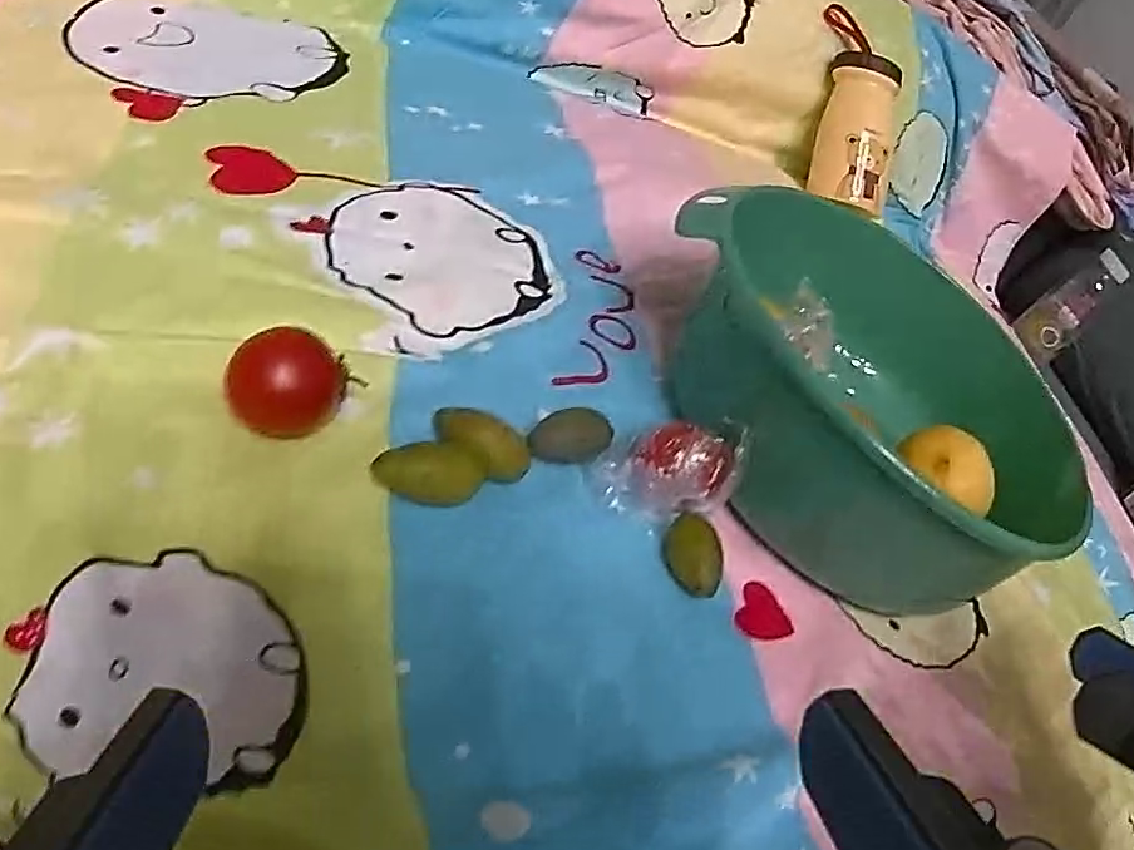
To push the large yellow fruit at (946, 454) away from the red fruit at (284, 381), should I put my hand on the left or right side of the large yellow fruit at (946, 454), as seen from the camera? left
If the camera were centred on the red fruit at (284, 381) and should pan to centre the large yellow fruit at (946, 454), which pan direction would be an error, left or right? left
